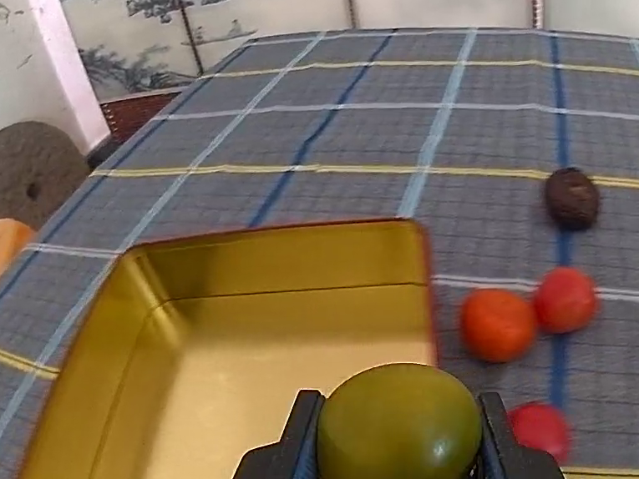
Operator: Hit the small orange at 498,325 sideways toward the nearest side edge of the frame. Which way is that, left or right?
Robot: Right
Operator: Would the NumPy slice img[:, :img.shape[1] // 2] include the red fruit at 567,295?
Robot: No
Operator: If the red fruit at 567,295 swapped spots with whatever lies at the centre of the frame, would the centre item head left or right?
Robot: Right
